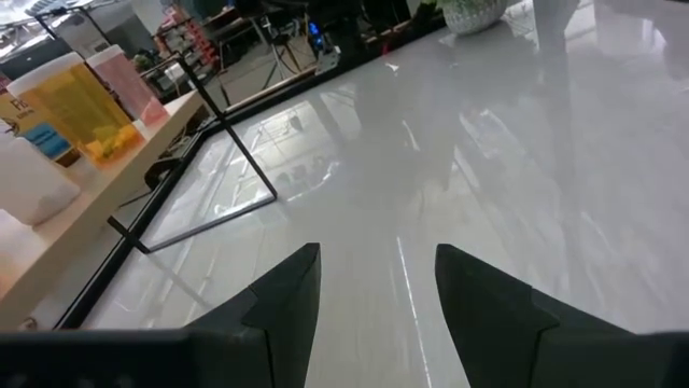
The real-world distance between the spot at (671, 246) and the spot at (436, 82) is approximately 26.8 centimeters.
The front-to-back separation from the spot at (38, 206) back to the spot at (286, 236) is 10.3 centimeters.
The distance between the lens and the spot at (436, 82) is 37.9 centimeters.
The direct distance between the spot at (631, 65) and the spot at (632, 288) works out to 19.4 centimeters.
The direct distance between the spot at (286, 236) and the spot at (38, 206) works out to 16.6 centimeters.
